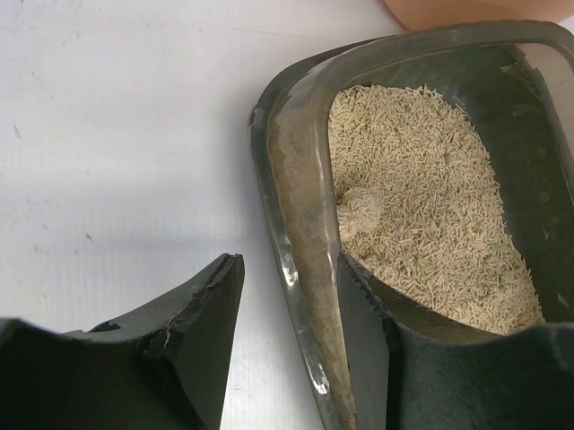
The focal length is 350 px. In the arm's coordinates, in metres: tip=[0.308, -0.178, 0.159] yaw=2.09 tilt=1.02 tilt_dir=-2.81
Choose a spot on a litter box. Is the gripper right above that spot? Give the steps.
Litter box: at (507, 71)
Spot straight below the gripper: (241, 259)
Error right in the image: about 0.214 m
Error up in the image: about 0.160 m
Image right, in the arm's axes = (cos(yaw), sin(yaw)) = (cos(2.09), sin(2.09)) = (-0.496, 0.868)
Image up, in the arm's axes = (-sin(yaw), cos(yaw)) = (-0.868, -0.496)
Move = error right * image right + error up * image up = 0.214 * (-0.496, 0.868) + 0.160 * (-0.868, -0.496) = (-0.245, 0.106) m
Target = tip + move = (0.308, -0.178) + (-0.245, 0.106) = (0.063, -0.072) m
Length of the move = sqrt((-0.245)^2 + 0.106^2) = 0.267 m
Lined up (within 0.02 m)? 0.267 >= 0.02, so no
